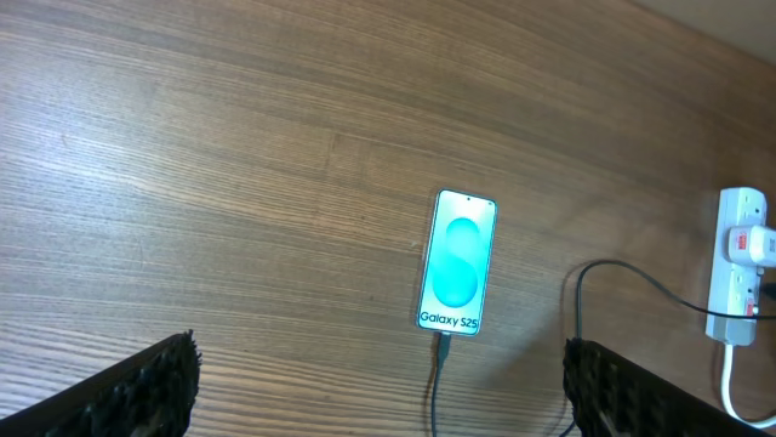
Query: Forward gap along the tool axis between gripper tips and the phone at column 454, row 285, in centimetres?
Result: 27 centimetres
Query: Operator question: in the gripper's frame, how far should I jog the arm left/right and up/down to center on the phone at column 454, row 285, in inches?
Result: 3 inches right and 7 inches down
